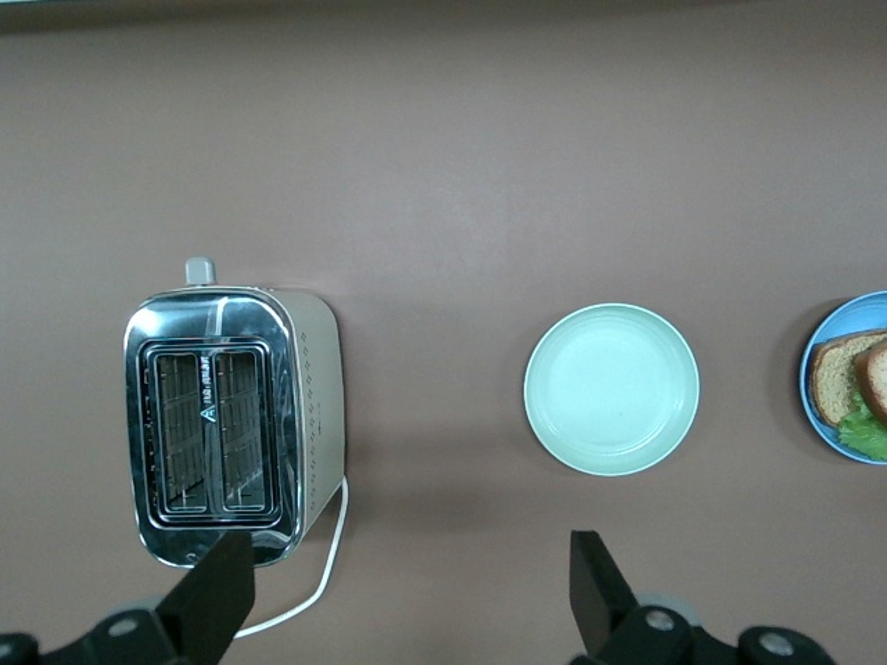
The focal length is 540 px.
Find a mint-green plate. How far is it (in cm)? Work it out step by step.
Pixel: (611, 381)
Edges: (524, 389), (699, 389)
Size in pixels = 699 − 524 = 175 px
Real size ≈ 19.9 cm
Depth = focal length × real size ÷ size in pixels = 540 × 19.9 ÷ 175 = 61.4 cm
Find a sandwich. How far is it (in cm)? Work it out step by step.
Pixel: (848, 366)
Edges: (848, 334), (848, 446)
Size in pixels = 446 − 334 = 112 px
Real size ≈ 12.7 cm
Depth = focal length × real size ÷ size in pixels = 540 × 12.7 ÷ 112 = 61.2 cm
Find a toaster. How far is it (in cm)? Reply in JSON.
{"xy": [236, 402], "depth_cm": 48.7}
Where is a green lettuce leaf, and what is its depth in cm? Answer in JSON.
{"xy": [861, 430], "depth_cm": 59.1}
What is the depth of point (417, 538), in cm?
64.9
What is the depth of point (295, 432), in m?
0.46
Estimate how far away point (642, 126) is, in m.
0.61
